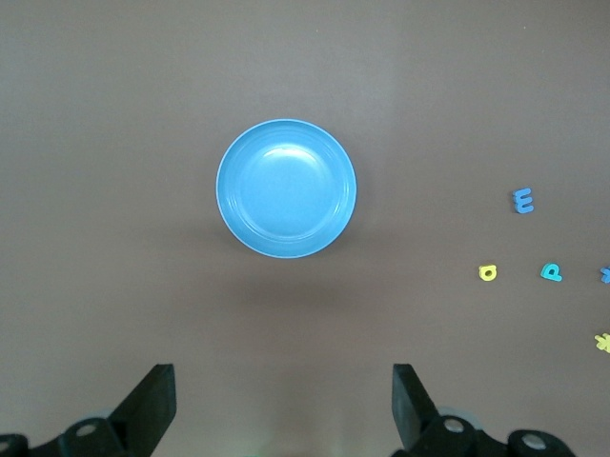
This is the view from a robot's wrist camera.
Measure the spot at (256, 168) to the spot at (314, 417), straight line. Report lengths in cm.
43.0
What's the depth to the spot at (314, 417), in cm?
63.0
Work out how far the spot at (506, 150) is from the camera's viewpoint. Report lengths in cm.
53.9
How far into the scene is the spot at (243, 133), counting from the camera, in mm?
500
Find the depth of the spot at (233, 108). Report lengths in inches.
20.4
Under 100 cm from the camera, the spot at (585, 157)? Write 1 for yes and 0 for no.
1
